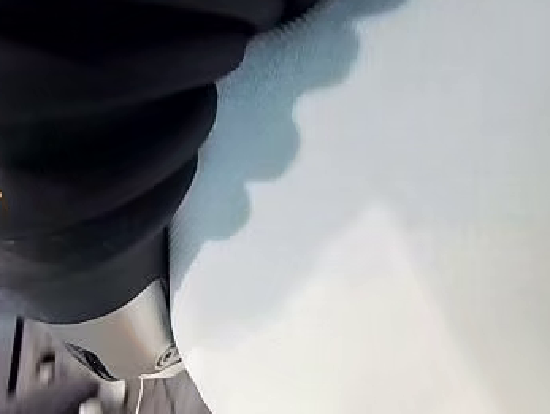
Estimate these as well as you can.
Prompt: Straight-line distance, the spot at (135, 205) to the spot at (500, 180) (mm)? Just the number.
Response: 61

Prompt: I want to know how far the spot at (438, 211) is from the camera. Report lengths in mm. Just the number.
Response: 84

Prompt: The spot at (500, 180) or the spot at (183, 86), which one's closer?
Response: spot at (183, 86)

Prompt: What distance is the spot at (135, 205) from the camera at (mm)? Just the number.
Response: 73

Prompt: please estimate depth for the spot at (404, 7)
Report lengths in mm. Just the number.
Response: 74

